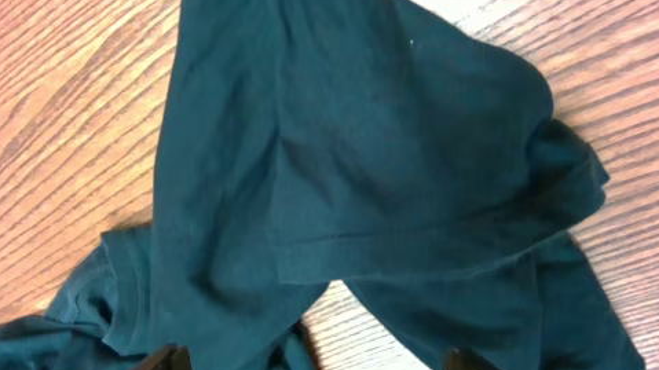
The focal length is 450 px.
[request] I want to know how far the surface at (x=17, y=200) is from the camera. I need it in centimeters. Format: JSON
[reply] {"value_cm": 29.8}
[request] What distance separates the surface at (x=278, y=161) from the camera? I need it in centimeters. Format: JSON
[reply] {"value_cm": 23.8}
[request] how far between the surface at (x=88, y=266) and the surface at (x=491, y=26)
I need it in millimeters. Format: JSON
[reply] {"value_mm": 278}
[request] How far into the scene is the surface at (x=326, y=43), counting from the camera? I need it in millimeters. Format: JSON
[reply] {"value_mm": 219}
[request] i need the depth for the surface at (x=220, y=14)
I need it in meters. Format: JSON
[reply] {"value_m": 0.233}
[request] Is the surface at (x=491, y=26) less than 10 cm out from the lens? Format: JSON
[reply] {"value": false}
